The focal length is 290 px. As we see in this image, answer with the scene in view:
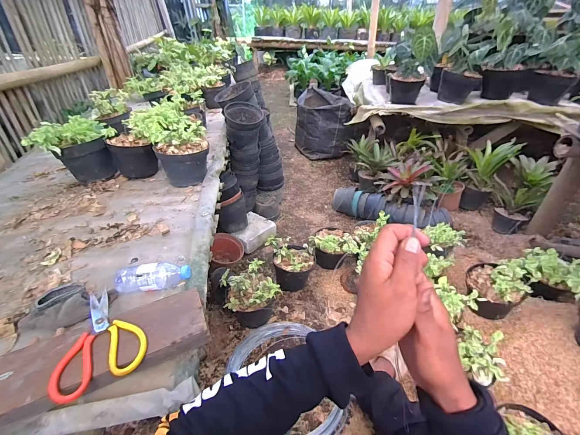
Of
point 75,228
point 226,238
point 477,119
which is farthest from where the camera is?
point 477,119

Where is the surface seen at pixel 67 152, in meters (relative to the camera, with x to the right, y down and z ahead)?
(-0.769, -0.226, 0.990)

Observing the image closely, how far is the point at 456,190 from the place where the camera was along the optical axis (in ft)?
5.156

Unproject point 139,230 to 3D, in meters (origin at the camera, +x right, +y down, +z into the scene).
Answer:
(-0.409, 0.036, 0.776)

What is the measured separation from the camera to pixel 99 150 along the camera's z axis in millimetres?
1026

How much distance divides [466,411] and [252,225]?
1.159 metres

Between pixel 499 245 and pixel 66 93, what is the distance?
2923 millimetres

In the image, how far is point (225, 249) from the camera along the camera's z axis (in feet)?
4.291

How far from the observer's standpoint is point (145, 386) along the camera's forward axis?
440mm

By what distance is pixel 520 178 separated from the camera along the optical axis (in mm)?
1476

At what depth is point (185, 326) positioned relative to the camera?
18.83 inches

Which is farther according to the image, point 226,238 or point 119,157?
point 226,238

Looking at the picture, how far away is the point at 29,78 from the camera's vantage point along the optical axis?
1786mm

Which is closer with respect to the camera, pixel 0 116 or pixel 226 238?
pixel 226 238

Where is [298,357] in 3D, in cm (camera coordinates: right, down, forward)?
(1.0, 15.3, 31.3)

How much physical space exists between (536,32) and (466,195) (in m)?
1.245

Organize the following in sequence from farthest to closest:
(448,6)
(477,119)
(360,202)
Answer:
(448,6) > (477,119) > (360,202)

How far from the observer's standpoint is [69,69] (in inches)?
84.56

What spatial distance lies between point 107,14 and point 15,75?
2.948 feet

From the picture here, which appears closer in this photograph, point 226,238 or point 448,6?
point 226,238

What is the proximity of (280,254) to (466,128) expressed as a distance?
62.18 inches

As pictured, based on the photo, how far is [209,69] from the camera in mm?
2011

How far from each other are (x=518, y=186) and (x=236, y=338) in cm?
154.7
